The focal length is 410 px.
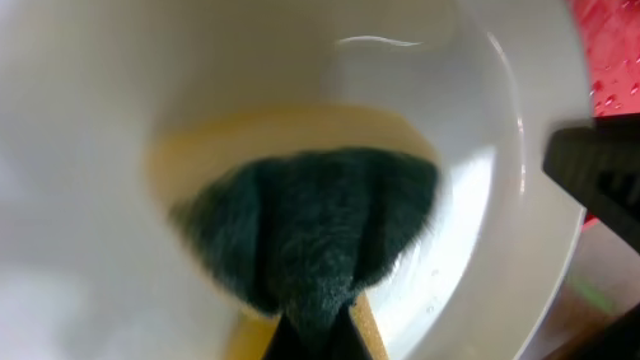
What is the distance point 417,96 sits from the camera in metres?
0.107

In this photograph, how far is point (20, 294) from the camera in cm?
8.6

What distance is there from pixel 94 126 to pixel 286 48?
0.137ft

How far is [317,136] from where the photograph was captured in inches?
3.75

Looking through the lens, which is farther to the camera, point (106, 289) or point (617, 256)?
point (617, 256)

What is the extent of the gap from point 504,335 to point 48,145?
14.4 cm

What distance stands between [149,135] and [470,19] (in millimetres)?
80

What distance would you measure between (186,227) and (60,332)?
3.8 centimetres

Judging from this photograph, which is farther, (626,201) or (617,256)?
(617,256)

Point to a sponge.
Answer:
(308, 216)

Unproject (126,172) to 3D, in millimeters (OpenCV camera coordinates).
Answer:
(-40, -2, 85)

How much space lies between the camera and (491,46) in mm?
107

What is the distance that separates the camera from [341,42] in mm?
93

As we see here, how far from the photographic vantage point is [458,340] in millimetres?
140

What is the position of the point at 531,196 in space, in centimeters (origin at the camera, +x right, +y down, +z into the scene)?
(6.6, 0.5, 12.8)

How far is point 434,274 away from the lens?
13.2 centimetres

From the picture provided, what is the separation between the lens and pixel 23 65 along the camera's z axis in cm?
6.9

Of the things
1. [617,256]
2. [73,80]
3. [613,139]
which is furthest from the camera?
[617,256]
